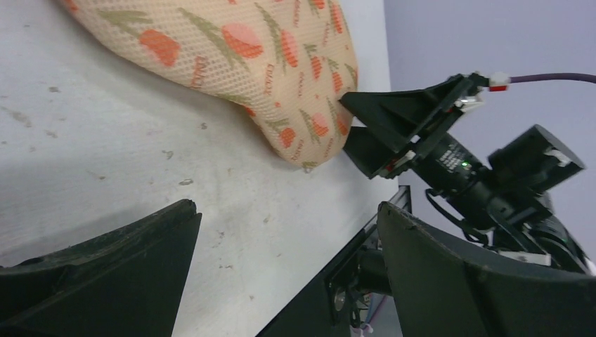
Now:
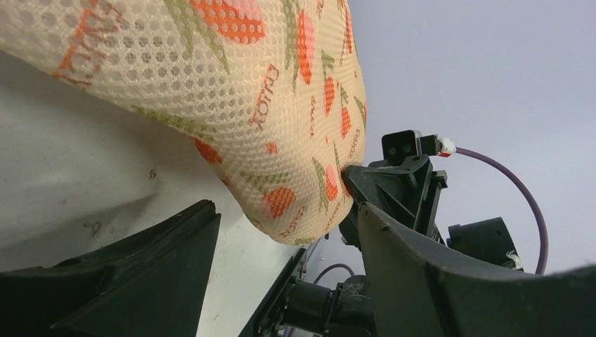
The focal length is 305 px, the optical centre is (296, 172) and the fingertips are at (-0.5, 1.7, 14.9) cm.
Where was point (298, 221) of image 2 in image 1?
[300, 150]
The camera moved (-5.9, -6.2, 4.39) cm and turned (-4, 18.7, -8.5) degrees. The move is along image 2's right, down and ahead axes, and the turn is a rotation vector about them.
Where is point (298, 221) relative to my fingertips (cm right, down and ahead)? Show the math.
Same point in image 1: (300, 150)
Lens distortion: small
Corrected for the turn = (300, 150) rotated by (4, -18.7, 8.5) degrees = (202, 120)
Shift in y = 120 - 221 = -101 px
Pixels from centre = 120 - 172 = -52 px
Depth = (focal length * move down - pixels from centre * move ahead) / shift = (305 * (-6.2) - (-52) * 4.39) / (-101) = (-1891 - (-228.28)) / (-101) = -1662.72 / (-101) = 16.5 cm
Right of the camera = (x - centre x) * depth / focal length = (298 - 296) * 16.5 / 305 = 0.1 cm
Down from the camera = (y - centre y) * depth / focal length = (221 - 172) * 16.5 / 305 = 2.7 cm
Offset = (right, down, depth) - fingertips = (0.1, 2.7, 16.5) - (-0.5, 1.7, 14.9) = (0.6, 1.0, 1.6) cm
Between the fingers? maybe
